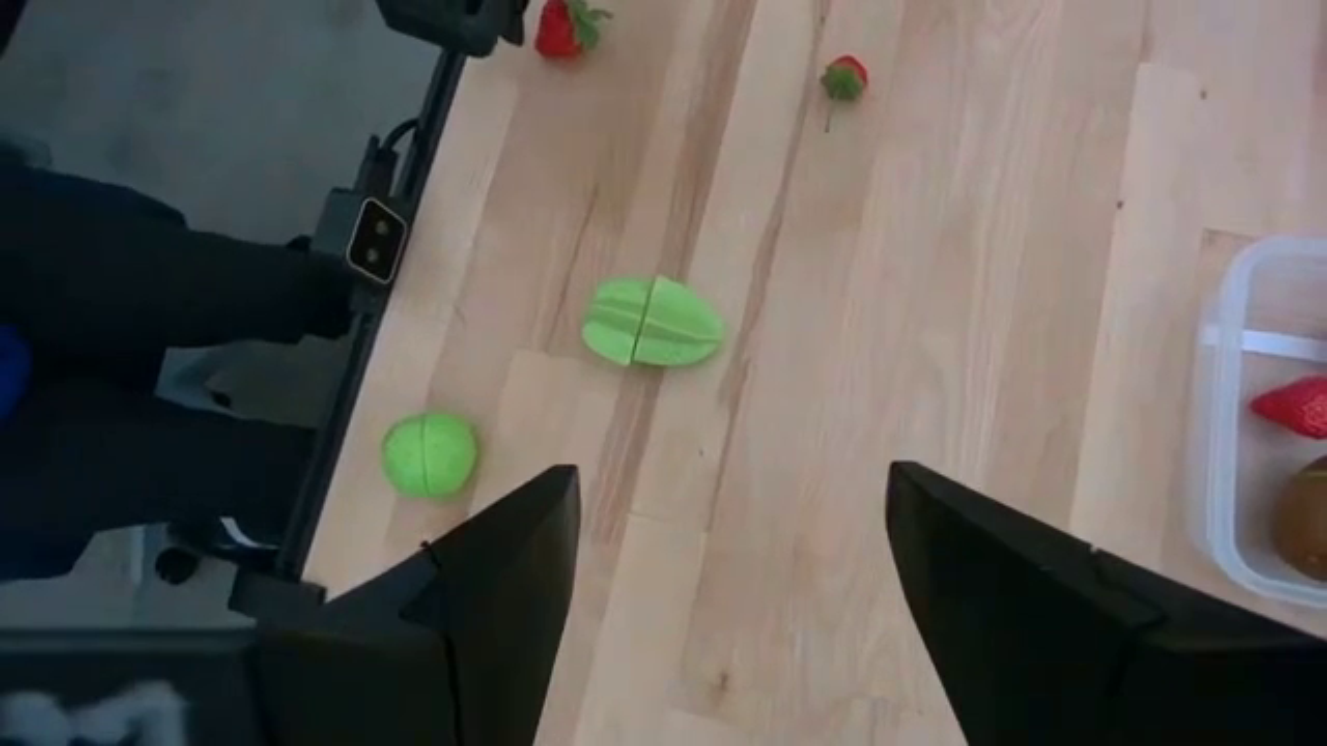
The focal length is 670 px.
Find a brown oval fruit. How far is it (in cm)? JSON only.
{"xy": [1301, 506], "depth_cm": 31.7}
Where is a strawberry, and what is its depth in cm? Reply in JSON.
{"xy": [1292, 405], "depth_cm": 33.5}
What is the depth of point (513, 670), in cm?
7.5
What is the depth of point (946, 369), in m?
0.38
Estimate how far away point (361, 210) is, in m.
0.38
